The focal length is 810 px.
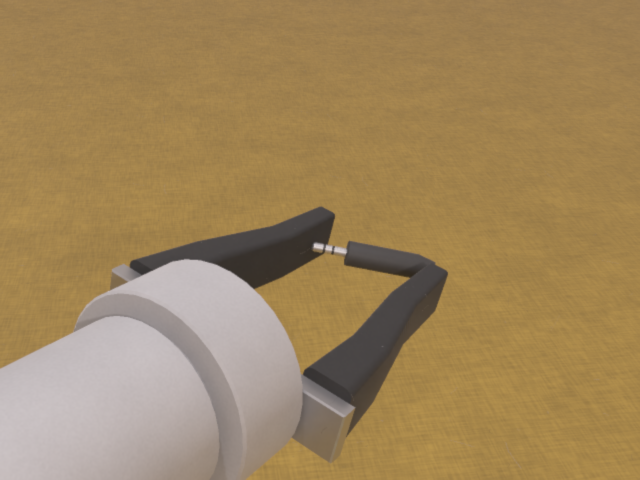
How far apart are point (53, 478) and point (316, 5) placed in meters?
1.649

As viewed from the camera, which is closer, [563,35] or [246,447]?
[246,447]

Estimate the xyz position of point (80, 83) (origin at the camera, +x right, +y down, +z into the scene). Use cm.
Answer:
(-35.2, -23.0, 119.4)

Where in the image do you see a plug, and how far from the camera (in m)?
(377, 258), 0.314 m

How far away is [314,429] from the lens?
22.8 centimetres

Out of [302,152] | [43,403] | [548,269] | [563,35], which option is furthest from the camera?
[563,35]

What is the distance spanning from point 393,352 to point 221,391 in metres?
0.073

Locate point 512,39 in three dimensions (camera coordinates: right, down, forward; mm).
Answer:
(360, -375, 1519)

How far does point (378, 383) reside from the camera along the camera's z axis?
252mm

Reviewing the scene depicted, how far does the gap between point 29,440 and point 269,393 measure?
0.212ft

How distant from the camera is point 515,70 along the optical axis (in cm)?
133.4

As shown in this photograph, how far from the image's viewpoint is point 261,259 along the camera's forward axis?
0.292m

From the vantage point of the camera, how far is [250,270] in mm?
290

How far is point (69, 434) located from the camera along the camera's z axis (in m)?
0.174

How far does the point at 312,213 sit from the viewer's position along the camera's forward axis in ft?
1.047

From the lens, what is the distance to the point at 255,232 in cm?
29.5

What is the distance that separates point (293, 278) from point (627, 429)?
0.989 feet

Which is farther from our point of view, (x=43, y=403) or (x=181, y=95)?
(x=181, y=95)
